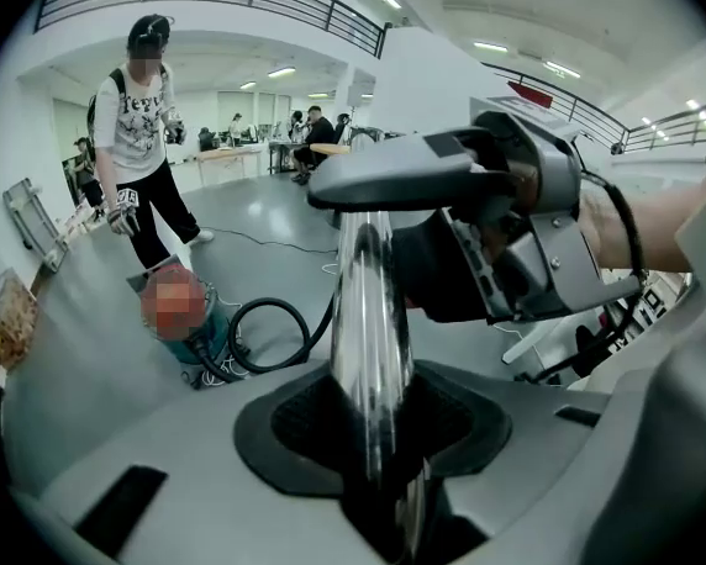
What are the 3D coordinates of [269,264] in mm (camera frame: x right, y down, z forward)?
(-640, -131, 1377)

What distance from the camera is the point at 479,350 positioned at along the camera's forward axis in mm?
1059

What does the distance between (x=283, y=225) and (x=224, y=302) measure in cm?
103.5

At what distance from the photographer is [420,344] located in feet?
3.499

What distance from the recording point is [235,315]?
2.624 feet

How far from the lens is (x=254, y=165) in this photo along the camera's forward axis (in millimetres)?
2802

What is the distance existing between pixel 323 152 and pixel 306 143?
144.6 centimetres

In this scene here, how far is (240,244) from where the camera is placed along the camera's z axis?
4.897ft

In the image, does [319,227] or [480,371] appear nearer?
[480,371]

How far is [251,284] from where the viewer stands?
121.3 cm

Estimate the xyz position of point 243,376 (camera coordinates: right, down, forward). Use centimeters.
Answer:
(-53.1, 46.1, 80.3)

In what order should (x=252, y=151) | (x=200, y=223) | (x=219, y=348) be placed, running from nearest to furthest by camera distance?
(x=219, y=348) < (x=200, y=223) < (x=252, y=151)

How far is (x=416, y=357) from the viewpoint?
1.006 metres

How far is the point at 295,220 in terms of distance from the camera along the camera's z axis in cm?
191.3

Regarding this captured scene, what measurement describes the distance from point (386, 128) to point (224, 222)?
3.727m

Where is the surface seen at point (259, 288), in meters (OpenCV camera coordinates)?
(-0.627, 0.043, 1.202)

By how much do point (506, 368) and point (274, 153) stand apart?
15.047 feet

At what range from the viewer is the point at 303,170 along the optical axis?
274.1 cm

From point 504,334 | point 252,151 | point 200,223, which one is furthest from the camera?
point 252,151

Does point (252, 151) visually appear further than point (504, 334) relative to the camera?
Yes

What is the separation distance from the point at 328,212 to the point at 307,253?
852mm

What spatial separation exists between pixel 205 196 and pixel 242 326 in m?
2.371

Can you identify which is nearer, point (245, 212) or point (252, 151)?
point (245, 212)
